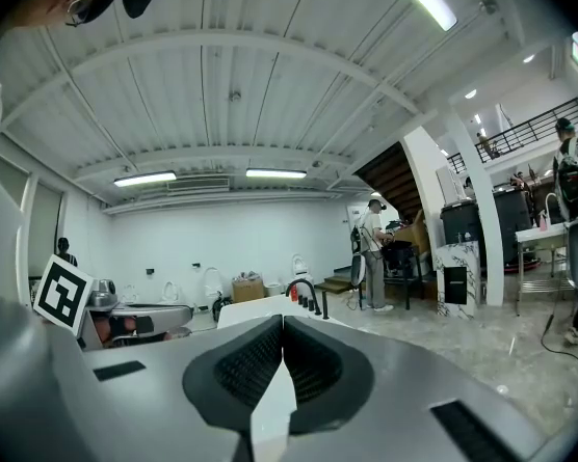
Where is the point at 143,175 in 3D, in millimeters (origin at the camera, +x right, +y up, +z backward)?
(-3057, 1214, -2501)

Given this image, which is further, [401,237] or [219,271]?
[219,271]

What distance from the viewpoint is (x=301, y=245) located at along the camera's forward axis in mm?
5415

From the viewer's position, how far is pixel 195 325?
2.985 metres

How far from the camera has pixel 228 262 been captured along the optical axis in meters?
4.457

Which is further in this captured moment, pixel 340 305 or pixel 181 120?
pixel 340 305

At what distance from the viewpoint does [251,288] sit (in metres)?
3.734

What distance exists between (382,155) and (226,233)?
4.929m

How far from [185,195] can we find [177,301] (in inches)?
115.33

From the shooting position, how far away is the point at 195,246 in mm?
4216

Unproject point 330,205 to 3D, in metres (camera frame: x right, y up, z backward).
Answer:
(1.641, 1.039, -6.200)

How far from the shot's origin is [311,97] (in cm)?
216.8

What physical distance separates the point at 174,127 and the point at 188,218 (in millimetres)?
2848

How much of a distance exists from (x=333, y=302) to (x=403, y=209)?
415.9cm

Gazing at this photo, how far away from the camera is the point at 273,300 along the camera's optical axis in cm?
203.7

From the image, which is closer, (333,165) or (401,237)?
(401,237)

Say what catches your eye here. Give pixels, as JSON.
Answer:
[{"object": "faucet", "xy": [316, 306]}]

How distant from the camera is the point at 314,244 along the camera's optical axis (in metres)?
5.600
